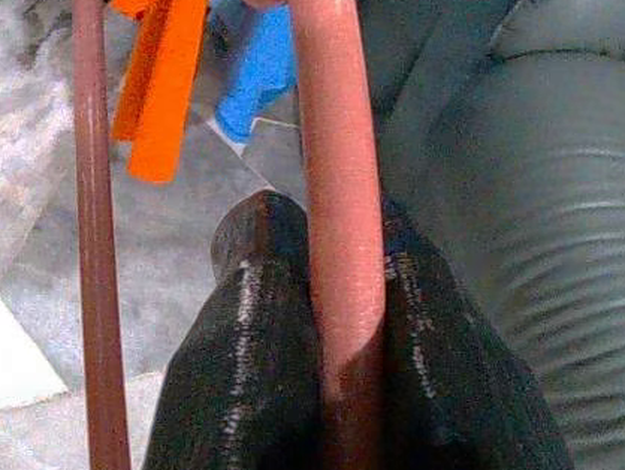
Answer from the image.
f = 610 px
What's the depth of point <344, 261> in this frame?
a. 2.6 inches
b. 1.7 inches
c. 4.2 inches
a

What is the distance between the camera and point <14, 111>?
a. 35.9 inches
b. 53.7 inches
a

Estimate the camera's range to point <54, 165>.
a. 8.2 inches
b. 72.0 inches
c. 35.0 inches
d. 17.0 inches
c

Depth order question: does point <0, 229> come after point <36, 50> going away from the camera?
a. No
b. Yes
a

Point <504, 186> is how far from the camera?
a. 27.6 inches
b. 16.9 inches
a

Camera distance of point <317, 172>?
a. 0.8 inches
b. 2.7 inches
c. 5.0 inches
d. 1.4 inches
b

